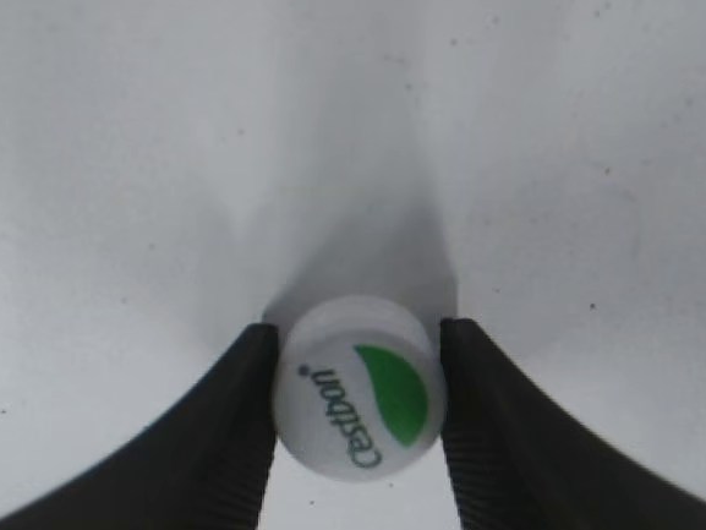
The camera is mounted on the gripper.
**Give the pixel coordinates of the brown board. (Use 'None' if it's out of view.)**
None

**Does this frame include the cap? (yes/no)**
yes

